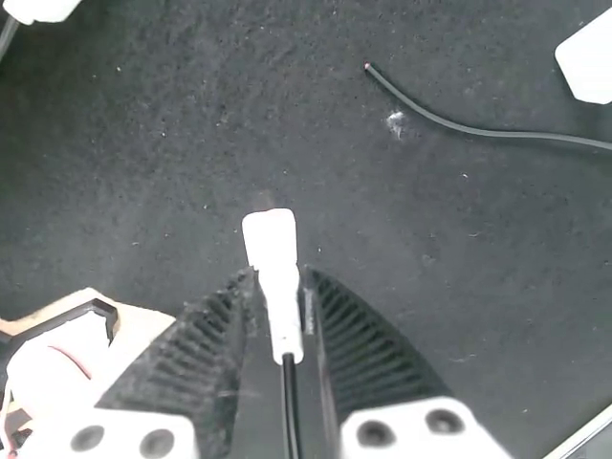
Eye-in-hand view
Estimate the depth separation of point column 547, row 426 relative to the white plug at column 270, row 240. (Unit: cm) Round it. 16 centimetres
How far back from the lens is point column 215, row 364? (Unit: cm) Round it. 9 centimetres
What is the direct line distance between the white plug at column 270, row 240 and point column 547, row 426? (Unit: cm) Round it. 27 centimetres
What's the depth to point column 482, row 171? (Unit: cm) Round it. 22 centimetres
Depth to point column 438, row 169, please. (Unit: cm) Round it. 22 centimetres
